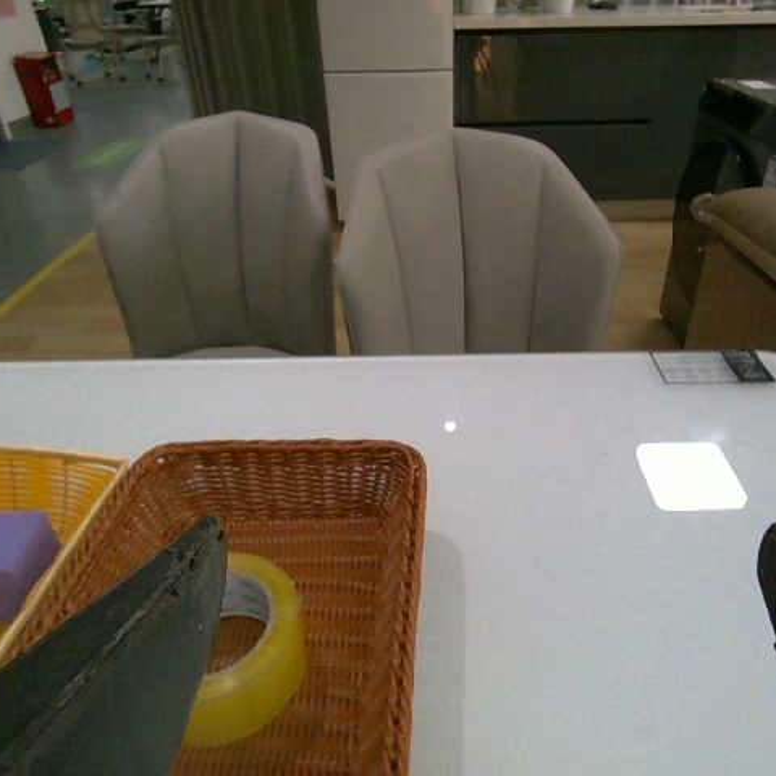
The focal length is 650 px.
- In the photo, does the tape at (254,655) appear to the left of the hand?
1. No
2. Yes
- 2.
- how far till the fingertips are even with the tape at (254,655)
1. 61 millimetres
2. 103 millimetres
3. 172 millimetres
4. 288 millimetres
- 3.
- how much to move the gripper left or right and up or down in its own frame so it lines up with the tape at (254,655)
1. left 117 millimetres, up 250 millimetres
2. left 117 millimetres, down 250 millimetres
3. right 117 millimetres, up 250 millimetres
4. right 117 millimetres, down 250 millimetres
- 2.
